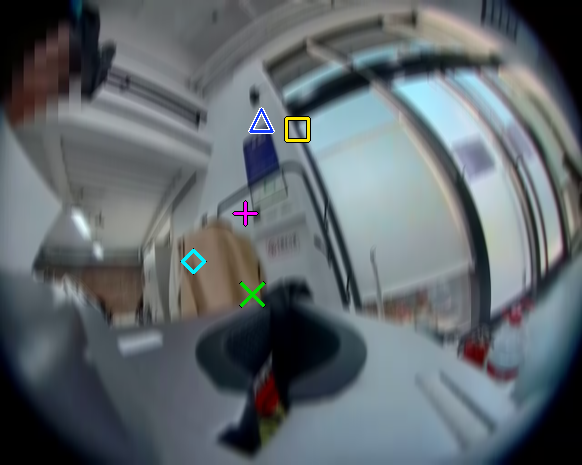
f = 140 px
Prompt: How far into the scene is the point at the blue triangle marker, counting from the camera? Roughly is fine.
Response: Estimated at 106 cm.

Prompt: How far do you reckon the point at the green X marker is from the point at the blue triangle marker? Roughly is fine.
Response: Just about 144 cm.

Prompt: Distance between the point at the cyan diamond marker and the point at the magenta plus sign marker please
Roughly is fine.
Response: The distance is about 52 cm.

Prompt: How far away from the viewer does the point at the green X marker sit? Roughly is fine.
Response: Roughly 80 cm.

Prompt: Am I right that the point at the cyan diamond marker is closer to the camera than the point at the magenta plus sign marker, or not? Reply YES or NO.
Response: YES

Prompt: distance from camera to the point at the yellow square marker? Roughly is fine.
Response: About 118 cm from the camera.

